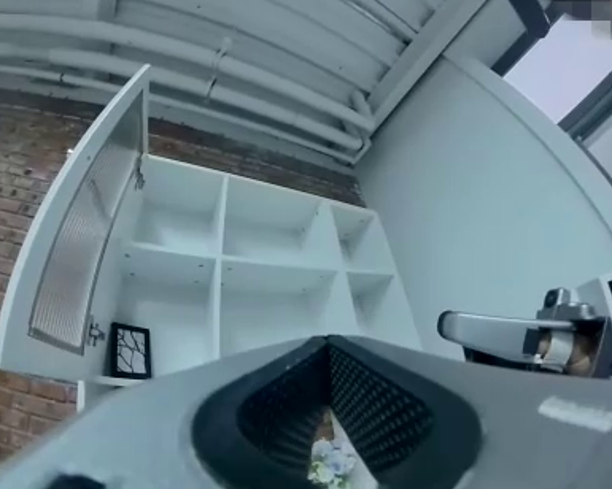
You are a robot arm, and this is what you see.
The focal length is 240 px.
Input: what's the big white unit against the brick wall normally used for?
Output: storing or displaying things
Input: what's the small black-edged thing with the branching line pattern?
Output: a decorative picture frame
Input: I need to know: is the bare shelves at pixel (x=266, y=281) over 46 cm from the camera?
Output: yes
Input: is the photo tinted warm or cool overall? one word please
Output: cool
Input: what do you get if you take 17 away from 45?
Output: taking 17 away from 45 leaves 28.
